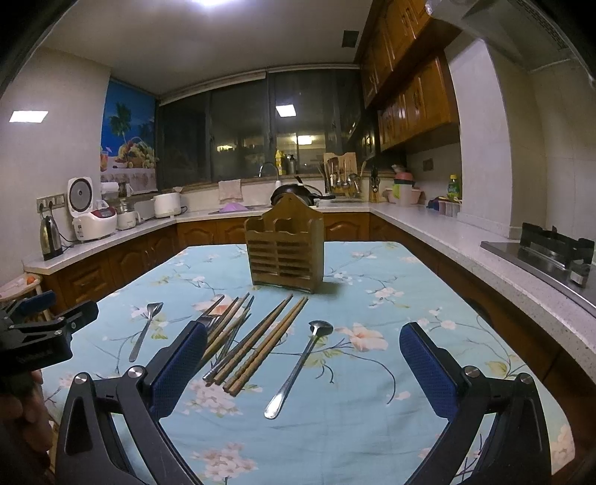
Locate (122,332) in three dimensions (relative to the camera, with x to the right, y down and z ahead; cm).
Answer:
(-30.6, 13.0, 28.5)

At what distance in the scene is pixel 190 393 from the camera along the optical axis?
0.641 ft

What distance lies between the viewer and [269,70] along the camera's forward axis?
1755 millimetres

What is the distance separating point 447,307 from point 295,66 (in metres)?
2.461

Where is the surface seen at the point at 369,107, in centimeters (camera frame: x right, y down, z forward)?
(60.7, -135.6, 171.3)

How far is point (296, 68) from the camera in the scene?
1.737 m

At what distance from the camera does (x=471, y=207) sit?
2.519 ft

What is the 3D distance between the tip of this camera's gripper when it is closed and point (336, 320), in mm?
219

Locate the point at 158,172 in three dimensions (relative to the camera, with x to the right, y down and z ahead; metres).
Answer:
(-1.639, -0.946, 2.101)

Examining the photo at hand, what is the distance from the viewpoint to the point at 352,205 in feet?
5.162

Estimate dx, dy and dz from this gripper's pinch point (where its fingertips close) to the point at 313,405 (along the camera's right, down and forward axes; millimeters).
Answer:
(10, 108, 60)

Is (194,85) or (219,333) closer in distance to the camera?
(219,333)

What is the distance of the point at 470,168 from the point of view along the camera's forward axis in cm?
72.8

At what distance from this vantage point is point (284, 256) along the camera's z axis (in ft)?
1.423

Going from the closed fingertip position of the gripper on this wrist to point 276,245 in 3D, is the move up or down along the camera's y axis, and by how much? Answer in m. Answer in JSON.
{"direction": "up", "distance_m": 0.057}

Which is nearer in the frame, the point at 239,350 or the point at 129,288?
the point at 239,350

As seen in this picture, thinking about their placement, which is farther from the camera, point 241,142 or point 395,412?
point 241,142

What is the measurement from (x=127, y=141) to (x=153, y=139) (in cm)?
44.4

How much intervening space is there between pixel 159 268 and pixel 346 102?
7.109 feet

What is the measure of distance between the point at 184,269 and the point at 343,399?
559 mm

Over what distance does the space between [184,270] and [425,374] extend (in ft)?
2.078

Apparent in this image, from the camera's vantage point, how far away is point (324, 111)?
1907mm

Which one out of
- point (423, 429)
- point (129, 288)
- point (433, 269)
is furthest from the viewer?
point (433, 269)

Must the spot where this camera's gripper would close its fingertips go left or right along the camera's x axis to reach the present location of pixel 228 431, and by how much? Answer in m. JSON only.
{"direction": "left", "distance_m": 0.069}

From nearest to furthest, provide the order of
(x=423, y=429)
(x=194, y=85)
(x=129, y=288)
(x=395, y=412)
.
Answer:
(x=423, y=429)
(x=395, y=412)
(x=129, y=288)
(x=194, y=85)

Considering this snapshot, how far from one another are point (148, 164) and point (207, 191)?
0.841 metres

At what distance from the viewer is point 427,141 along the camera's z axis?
1.231 meters
